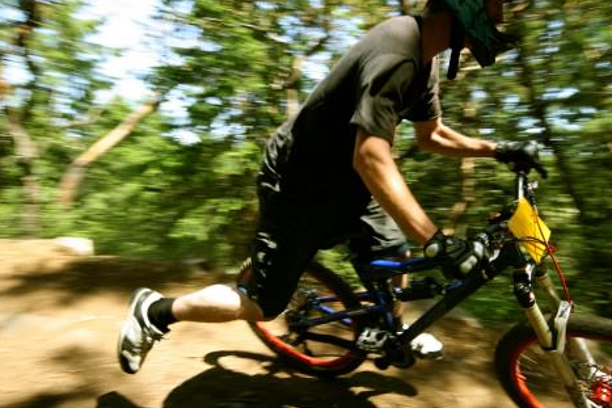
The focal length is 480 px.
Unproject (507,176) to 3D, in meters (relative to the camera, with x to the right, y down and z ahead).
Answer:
(2.18, -0.30, 5.08)

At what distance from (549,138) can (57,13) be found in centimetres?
796

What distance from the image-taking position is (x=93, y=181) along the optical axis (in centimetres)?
986

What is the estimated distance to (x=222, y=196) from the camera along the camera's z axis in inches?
276

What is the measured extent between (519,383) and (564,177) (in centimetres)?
280

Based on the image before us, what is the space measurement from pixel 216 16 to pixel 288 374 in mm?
5287

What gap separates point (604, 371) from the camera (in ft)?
7.38

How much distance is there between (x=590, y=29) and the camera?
4.18 m

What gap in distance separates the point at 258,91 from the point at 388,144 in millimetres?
4977

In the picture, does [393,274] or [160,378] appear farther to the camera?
[160,378]

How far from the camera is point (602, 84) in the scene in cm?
418

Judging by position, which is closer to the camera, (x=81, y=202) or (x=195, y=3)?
(x=195, y=3)

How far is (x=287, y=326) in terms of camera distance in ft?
9.93

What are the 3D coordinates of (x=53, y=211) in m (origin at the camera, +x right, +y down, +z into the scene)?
(-4.29, 0.14, 8.62)

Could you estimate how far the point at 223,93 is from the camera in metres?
6.60

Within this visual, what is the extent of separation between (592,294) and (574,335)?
2.69 metres

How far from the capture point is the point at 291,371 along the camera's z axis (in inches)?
122

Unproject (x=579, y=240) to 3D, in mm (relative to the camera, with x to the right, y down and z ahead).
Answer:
(2696, 361, 4566)

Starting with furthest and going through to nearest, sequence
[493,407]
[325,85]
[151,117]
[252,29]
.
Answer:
[151,117]
[252,29]
[493,407]
[325,85]

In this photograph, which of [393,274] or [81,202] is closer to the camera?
[393,274]

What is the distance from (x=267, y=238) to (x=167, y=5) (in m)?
6.04

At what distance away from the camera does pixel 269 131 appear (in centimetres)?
667

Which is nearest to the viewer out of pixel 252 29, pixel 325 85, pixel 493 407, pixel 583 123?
pixel 325 85
